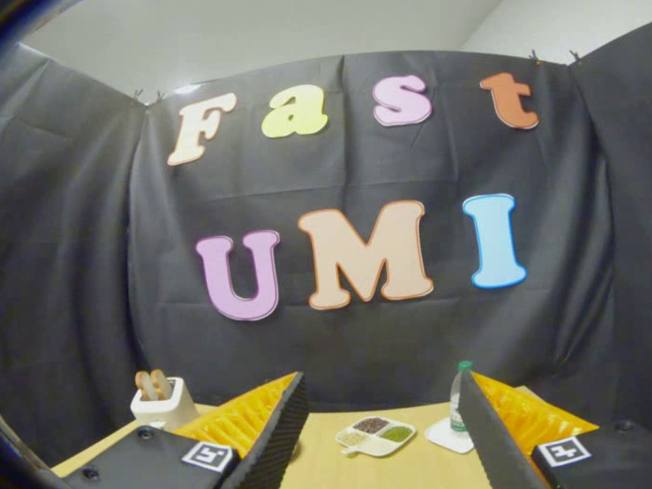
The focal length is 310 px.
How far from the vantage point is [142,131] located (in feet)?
3.631

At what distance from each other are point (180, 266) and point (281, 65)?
921 millimetres

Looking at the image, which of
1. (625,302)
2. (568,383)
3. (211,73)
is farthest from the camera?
(211,73)

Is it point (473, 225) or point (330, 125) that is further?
point (330, 125)

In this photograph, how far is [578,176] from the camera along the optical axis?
0.669m

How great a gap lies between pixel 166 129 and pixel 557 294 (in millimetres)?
1556

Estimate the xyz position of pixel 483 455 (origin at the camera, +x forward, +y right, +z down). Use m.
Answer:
(0.079, 0.056, 0.094)

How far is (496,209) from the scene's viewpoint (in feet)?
2.521

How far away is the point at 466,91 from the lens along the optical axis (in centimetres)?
82.0

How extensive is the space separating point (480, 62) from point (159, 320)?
61.17 inches

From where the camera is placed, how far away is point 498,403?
92mm

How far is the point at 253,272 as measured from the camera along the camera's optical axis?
0.907m

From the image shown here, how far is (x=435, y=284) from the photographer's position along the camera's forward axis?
2.627 ft

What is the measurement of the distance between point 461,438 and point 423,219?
0.658 m

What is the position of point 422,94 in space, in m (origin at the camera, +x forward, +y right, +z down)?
(0.861, 0.285, -0.574)

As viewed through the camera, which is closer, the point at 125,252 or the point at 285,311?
the point at 285,311

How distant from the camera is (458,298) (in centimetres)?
78.2

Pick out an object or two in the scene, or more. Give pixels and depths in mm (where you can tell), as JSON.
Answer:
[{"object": "bottle", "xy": [454, 394]}, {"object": "toaster", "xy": [163, 400], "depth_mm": 550}, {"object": "table", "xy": [362, 484], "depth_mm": 401}, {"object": "divided snack dish", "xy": [376, 436], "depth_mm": 574}]
